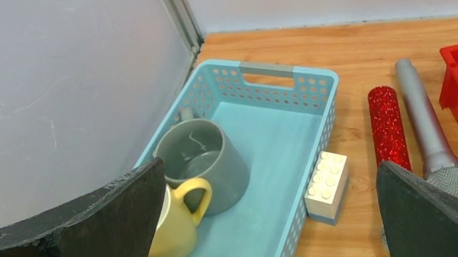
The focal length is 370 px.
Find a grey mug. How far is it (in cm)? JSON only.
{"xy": [196, 151], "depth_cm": 48.6}
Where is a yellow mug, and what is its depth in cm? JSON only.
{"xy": [175, 235], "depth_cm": 39.9}
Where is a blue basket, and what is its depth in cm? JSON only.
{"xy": [276, 119], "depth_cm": 55.5}
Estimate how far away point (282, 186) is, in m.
0.48
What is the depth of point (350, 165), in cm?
48.4
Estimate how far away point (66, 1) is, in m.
0.45
